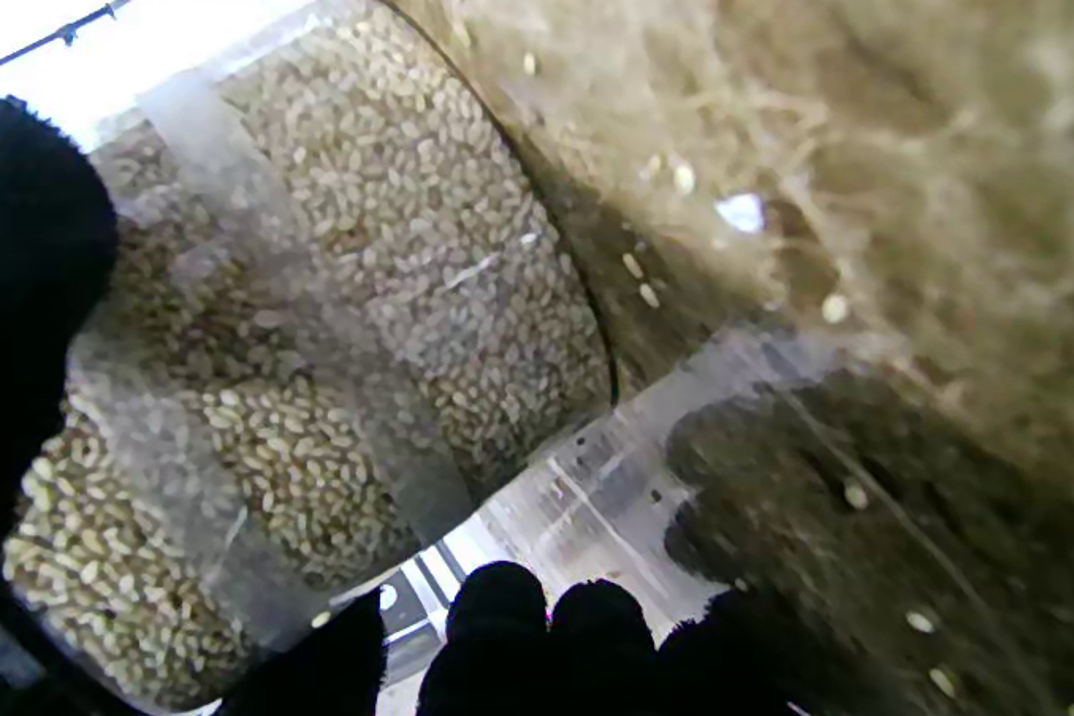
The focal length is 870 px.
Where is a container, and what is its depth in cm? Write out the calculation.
Position in the image: (336, 355)
Endpoints: (103, 143), (400, 562)
Size in the image = √((400 - 103)² + (562 - 143)²) = 514 px
Actual size ≈ 6.4 cm
Distance from the camera = focal length × actual size / size in the image = 870 × 6.4 / 514 = 10.8 cm
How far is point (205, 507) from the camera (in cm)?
9.4
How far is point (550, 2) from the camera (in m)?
0.081
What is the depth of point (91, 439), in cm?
9.1
